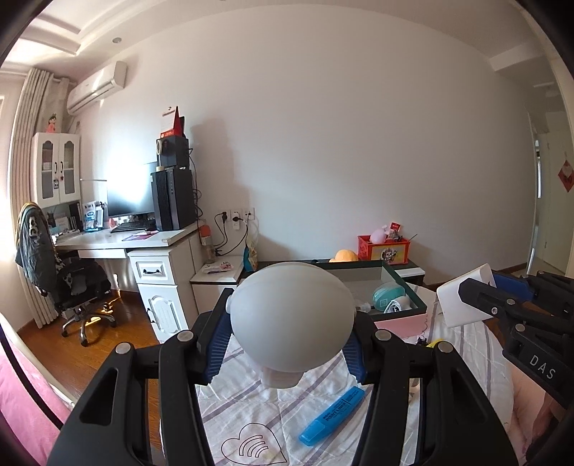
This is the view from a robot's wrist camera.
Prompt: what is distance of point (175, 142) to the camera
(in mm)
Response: Somewhere near 1143 mm.

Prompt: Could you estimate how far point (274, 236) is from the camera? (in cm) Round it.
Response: I'd say 153 cm.

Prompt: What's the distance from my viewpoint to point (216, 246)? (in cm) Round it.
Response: I'd say 153 cm.

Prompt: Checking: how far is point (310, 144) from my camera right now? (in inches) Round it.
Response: Looks like 55 in.

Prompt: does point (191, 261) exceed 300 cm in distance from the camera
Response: no

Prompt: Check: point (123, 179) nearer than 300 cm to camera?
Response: yes

